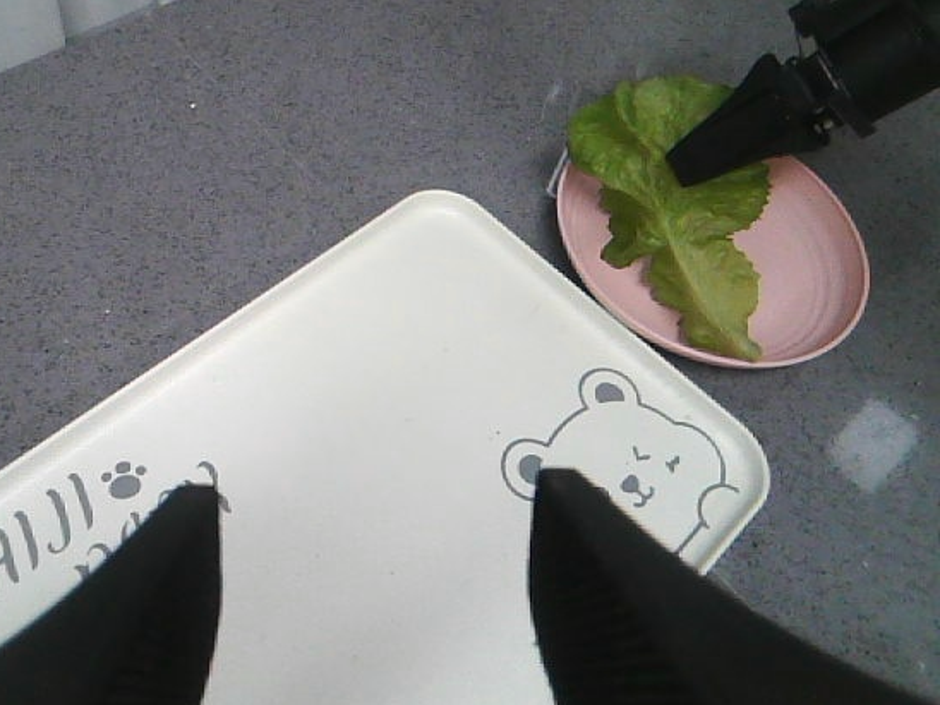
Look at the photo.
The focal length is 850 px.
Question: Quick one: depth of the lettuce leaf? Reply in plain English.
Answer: The camera is separated from the lettuce leaf by 51.0 cm.

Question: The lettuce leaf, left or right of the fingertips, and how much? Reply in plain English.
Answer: To be in line with the lettuce leaf, the fingertips should slide 19.1 cm right.

